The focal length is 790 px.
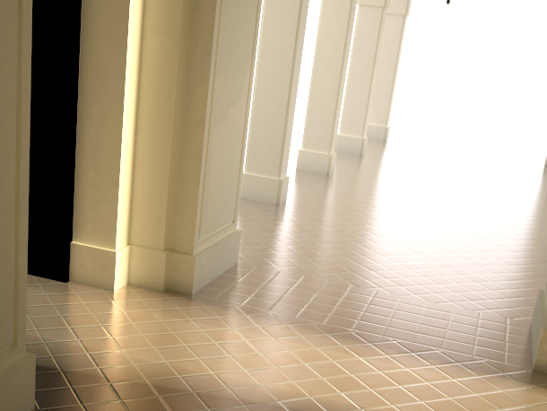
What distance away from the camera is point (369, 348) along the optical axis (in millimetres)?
7425

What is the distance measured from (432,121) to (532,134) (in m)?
4.02

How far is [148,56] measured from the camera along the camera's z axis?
794 cm

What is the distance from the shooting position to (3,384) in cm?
503

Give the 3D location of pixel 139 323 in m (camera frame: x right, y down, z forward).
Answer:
(-1.27, 1.11, 7.32)

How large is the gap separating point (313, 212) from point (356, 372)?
6.47m

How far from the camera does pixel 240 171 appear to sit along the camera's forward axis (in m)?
9.37

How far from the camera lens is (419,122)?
3190cm

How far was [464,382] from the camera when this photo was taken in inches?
272

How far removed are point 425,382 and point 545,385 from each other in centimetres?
118

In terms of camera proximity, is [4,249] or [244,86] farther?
[244,86]

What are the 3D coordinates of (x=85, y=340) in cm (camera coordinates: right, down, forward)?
(-165, 118, 676)

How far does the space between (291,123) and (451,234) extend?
3.21 metres

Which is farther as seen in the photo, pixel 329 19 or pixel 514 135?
pixel 514 135

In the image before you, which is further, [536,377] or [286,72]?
[286,72]

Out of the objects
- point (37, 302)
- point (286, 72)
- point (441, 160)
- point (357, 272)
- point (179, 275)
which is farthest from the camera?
point (441, 160)

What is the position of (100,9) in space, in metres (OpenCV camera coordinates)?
(-1.63, -1.83, 7.67)

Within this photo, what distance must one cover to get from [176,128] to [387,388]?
3.38 meters

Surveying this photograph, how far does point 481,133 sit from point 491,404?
25.1m

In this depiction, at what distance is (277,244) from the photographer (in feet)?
35.5

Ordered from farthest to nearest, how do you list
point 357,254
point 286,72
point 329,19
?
point 329,19, point 286,72, point 357,254

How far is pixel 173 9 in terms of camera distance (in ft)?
25.6

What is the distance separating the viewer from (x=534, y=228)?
46.2ft
